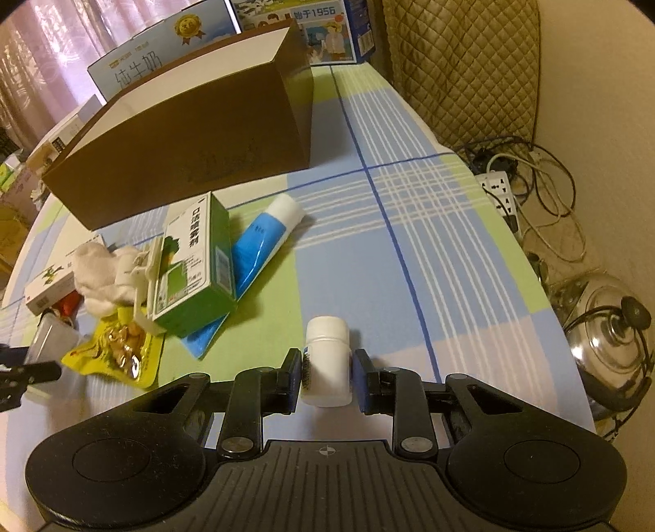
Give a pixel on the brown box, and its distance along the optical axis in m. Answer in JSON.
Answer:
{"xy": [197, 143], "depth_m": 0.252}

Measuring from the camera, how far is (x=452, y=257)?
0.666ft

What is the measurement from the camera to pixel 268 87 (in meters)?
0.210

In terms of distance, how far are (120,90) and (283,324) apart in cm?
54.7

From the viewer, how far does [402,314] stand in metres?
0.190

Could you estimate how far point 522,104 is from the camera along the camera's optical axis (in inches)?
22.01

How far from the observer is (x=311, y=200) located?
0.265 meters

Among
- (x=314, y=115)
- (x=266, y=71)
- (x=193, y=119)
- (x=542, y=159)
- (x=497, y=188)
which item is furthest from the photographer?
(x=542, y=159)

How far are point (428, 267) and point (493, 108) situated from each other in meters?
0.655

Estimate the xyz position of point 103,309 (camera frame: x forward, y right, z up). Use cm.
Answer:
(22.8, -20.7, -2.4)

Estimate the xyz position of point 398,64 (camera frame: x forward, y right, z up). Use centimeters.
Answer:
(49.2, 14.4, 44.4)

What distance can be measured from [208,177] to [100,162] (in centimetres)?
13.4

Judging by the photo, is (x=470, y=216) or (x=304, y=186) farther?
(x=304, y=186)

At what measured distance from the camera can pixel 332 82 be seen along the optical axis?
0.399 metres

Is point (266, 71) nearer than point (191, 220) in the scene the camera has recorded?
Yes

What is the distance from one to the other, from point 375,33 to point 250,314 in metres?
0.580

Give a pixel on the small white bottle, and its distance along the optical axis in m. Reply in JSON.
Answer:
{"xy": [328, 360], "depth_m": 0.138}

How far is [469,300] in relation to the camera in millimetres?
184

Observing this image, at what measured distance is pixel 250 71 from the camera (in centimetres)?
19.5
